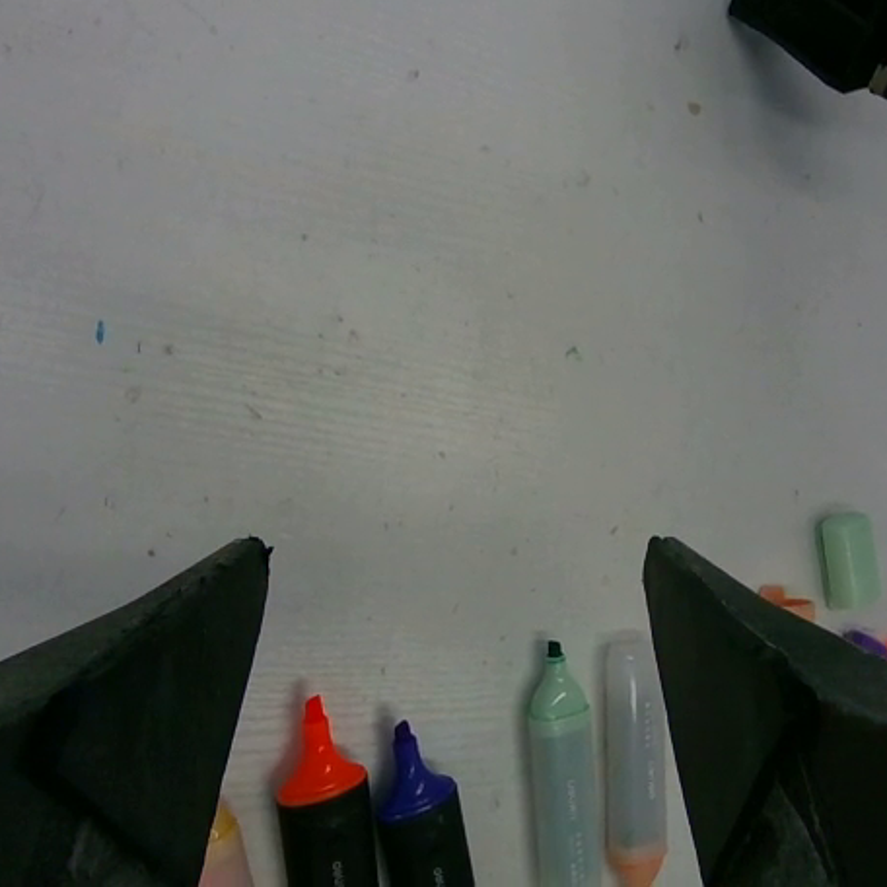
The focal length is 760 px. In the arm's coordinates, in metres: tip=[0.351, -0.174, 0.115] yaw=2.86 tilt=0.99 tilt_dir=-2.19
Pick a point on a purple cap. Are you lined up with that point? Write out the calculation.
Purple cap: pixel (421, 790)
Where the gripper would land, going straight down: (330, 522)
Offset right in the picture ~ 0.026 m
Offset up in the picture ~ -0.084 m
Picture right, in the arm's axes = (cos(yaw), sin(yaw)) = (cos(2.86), sin(2.86)) = (-0.961, 0.278)
Picture up, in the arm's axes = (-sin(yaw), cos(yaw)) = (-0.278, -0.961)
Move = offset right * picture right + offset up * picture up = 0.026 * (-0.961, 0.278) + (-0.084) * (-0.278, -0.961) = (-0.002, 0.088) m
New position = tip + move = (0.351, -0.174) + (-0.002, 0.088) = (0.349, -0.086) m
Distance to move = sqrt((-0.002)**2 + 0.088**2) = 0.088 m
Lined up (within 0.02 m)? 0.088 >= 0.02, so no
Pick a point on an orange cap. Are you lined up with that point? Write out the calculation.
Orange cap: pixel (325, 775)
Where the gripper would land, going straight down: (330, 522)
Offset right in the picture ~ -0.004 m
Offset up in the picture ~ -0.074 m
Picture right, in the arm's axes = (cos(yaw), sin(yaw)) = (cos(2.86), sin(2.86)) = (-0.961, 0.278)
Picture up, in the arm's axes = (-sin(yaw), cos(yaw)) = (-0.278, -0.961)
Move = offset right * picture right + offset up * picture up = -0.004 * (-0.961, 0.278) + (-0.074) * (-0.278, -0.961) = (0.024, 0.070) m
New position = tip + move = (0.351, -0.174) + (0.024, 0.070) = (0.375, -0.104) m
Distance to move = sqrt(0.024**2 + 0.070**2) = 0.074 m
Lined up (within 0.02 m)? 0.074 >= 0.02, so no
